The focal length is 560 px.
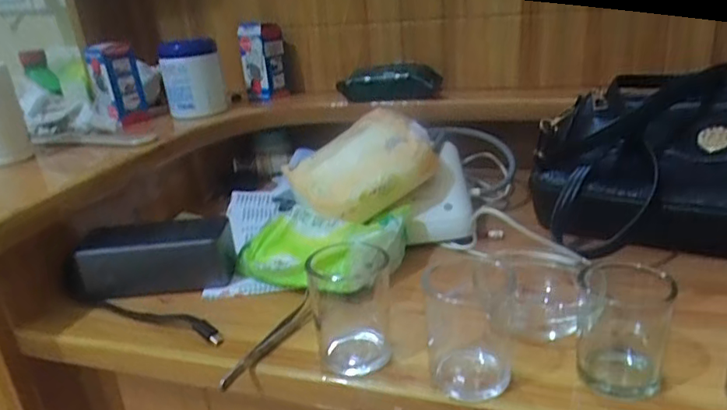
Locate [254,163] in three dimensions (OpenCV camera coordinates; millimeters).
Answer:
(-145, -55, 738)

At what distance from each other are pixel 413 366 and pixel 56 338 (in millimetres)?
291

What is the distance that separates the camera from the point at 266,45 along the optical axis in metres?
0.722

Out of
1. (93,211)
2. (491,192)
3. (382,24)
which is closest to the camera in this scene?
(93,211)

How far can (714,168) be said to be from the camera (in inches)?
19.30

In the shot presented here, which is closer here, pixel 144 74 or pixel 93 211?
pixel 93 211

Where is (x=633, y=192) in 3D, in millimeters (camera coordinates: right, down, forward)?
(225, -10, 464)

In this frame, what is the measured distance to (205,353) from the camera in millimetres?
410

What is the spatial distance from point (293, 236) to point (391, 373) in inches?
6.74

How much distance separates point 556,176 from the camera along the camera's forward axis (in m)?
0.522

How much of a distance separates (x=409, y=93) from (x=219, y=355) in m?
0.423

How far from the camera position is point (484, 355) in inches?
14.64

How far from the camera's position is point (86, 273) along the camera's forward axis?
1.579ft

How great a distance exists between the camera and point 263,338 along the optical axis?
41.3cm

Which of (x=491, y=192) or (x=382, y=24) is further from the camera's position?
(x=382, y=24)

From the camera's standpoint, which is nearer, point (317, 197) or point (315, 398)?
point (315, 398)

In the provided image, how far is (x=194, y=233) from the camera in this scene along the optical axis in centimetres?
49.4

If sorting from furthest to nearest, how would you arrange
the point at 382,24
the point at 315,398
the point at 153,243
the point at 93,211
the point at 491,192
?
the point at 382,24 → the point at 491,192 → the point at 93,211 → the point at 153,243 → the point at 315,398

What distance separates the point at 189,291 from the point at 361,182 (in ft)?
0.591

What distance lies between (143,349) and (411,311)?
0.206m

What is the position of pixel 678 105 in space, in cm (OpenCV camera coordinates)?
(29.7, -9.3, 52.5)

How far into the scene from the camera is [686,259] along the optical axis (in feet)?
1.511

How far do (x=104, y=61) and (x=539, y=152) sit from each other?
49.6 centimetres
